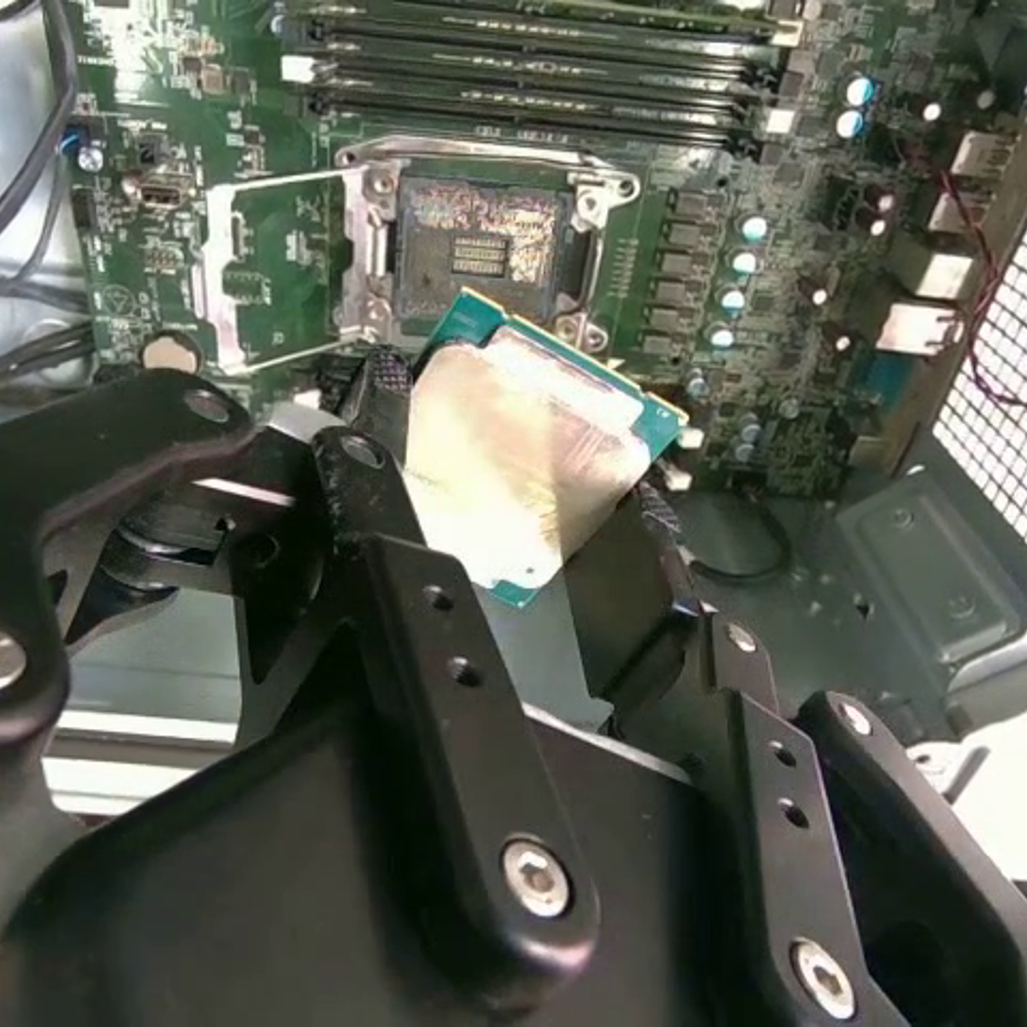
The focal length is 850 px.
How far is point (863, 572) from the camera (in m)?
0.29
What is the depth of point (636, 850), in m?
0.08
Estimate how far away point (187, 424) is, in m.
0.10
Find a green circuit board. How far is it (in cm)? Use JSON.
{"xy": [707, 105], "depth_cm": 26.8}
